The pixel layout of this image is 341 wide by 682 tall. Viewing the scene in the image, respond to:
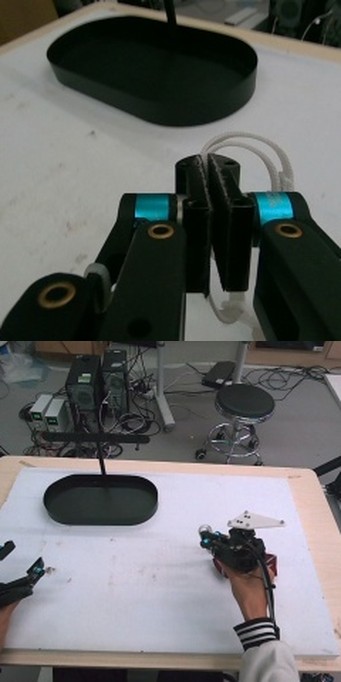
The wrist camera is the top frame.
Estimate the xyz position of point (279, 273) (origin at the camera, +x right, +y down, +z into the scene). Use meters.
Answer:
(0.022, 0.021, 0.062)

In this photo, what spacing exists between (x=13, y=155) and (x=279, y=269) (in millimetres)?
317

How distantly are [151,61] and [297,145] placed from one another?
23.1cm

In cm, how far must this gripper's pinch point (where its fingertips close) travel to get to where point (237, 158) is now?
16.8

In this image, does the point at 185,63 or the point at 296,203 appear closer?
the point at 296,203

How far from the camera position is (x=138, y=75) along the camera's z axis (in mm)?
391

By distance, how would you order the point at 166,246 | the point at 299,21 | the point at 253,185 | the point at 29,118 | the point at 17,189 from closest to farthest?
the point at 166,246 < the point at 253,185 < the point at 17,189 < the point at 29,118 < the point at 299,21

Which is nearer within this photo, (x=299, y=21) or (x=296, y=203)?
(x=296, y=203)

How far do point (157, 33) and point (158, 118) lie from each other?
0.197m

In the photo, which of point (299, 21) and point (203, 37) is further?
point (299, 21)

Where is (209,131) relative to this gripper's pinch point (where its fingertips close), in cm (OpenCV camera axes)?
(2.8, -4.6, 18.8)

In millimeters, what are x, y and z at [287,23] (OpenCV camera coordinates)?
(539, -678, 1409)

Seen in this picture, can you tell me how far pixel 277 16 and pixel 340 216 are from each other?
58.06 inches

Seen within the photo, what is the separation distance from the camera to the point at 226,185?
91 mm

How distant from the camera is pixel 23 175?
29.4cm

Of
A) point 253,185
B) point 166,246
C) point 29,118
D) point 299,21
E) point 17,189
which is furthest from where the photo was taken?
point 299,21

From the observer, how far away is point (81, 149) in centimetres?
30.8

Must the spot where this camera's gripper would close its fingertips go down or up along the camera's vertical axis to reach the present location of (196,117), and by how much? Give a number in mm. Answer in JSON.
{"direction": "up", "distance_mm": 60}

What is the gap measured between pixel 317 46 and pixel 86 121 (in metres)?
0.322

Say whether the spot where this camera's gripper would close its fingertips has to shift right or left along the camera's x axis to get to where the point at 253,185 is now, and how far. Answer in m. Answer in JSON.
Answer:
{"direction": "right", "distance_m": 0.057}

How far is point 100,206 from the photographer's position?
256 mm

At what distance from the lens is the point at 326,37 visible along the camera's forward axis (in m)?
1.488

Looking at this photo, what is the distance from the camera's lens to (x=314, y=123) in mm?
289

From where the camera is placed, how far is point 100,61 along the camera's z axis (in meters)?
0.433

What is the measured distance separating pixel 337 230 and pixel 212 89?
0.201 meters

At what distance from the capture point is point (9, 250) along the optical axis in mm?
238

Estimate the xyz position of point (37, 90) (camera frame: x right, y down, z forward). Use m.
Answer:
(-0.174, -0.105, 0.403)
